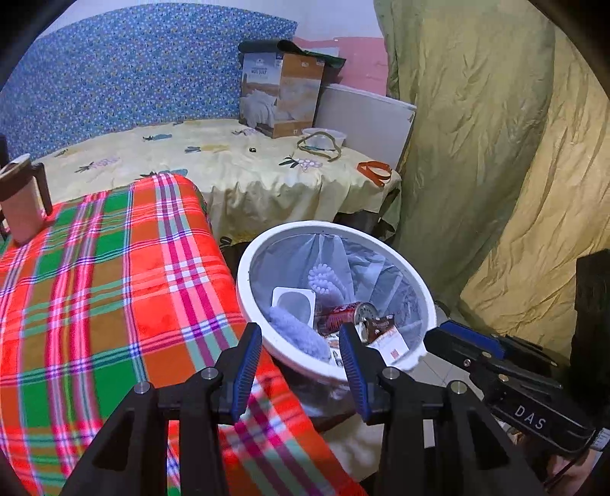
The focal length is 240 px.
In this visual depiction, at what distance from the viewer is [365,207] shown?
0.853 meters

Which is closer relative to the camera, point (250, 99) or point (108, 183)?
point (108, 183)

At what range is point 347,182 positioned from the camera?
0.737m

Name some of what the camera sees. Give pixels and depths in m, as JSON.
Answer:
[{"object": "white bin", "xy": [244, 275], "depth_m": 0.222}, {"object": "drink can", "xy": [339, 315], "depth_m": 0.284}, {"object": "loose liner bag", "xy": [381, 282], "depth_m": 0.328}, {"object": "foam sleeve", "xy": [292, 330], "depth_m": 0.237}, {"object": "plaid desk", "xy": [114, 286], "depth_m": 0.177}]

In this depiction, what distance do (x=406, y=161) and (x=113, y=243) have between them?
103.8cm

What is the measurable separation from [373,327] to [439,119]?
88.0 centimetres

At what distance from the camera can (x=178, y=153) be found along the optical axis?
2.153 feet

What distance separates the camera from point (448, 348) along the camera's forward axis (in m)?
0.136

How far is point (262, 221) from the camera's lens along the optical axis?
24.60 inches

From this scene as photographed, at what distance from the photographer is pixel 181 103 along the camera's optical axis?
36.88 inches

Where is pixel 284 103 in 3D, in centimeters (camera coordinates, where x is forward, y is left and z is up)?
(95.0, 8.3, 80.0)

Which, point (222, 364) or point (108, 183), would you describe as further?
point (108, 183)

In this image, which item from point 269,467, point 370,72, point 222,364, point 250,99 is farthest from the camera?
point 250,99

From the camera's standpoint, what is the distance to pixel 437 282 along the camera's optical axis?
36.45 inches

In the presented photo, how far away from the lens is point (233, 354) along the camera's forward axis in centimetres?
8.8

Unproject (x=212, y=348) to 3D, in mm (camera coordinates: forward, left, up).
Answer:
(166, 69, -64)

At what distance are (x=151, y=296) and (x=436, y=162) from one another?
0.970 m

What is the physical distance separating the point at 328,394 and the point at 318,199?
61.1cm
